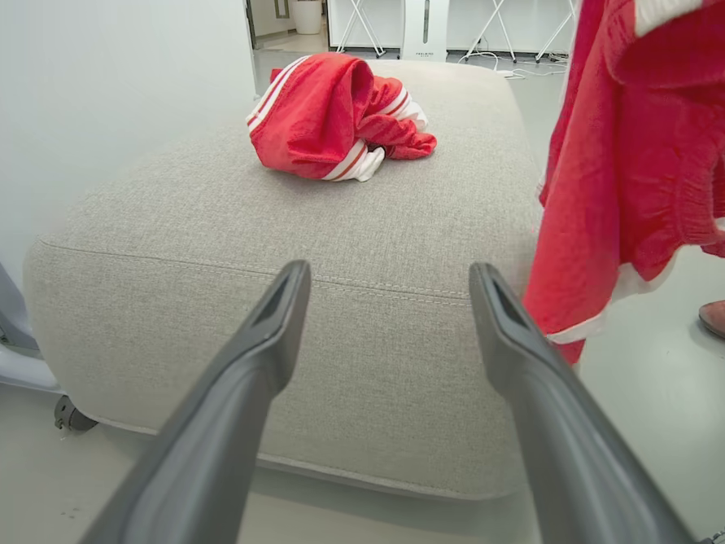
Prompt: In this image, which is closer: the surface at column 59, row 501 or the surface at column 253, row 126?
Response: The nearer to the camera, of the surface at column 59, row 501 and the surface at column 253, row 126, is the surface at column 253, row 126.

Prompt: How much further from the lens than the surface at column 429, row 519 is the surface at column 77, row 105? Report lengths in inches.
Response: How much farther the surface at column 77, row 105 is than the surface at column 429, row 519 from the camera: 8.1 inches.

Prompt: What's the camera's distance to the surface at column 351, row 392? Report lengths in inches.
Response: The distance from the camera to the surface at column 351, row 392 comes out to 12.7 inches.

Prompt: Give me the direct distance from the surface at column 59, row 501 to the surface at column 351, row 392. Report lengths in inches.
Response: The direct distance between the surface at column 59, row 501 and the surface at column 351, row 392 works out to 16.9 inches.

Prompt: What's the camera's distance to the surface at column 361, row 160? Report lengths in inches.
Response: The surface at column 361, row 160 lies at roughly 15.2 inches from the camera.

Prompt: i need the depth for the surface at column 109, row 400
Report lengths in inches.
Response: The depth of the surface at column 109, row 400 is 16.3 inches.

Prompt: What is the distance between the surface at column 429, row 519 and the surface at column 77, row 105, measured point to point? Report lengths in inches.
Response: Straight-line distance, the surface at column 429, row 519 to the surface at column 77, row 105: 32.6 inches.

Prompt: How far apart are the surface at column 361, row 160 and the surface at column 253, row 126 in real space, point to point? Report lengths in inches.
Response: Between the surface at column 361, row 160 and the surface at column 253, row 126, the distance is 4.5 inches.

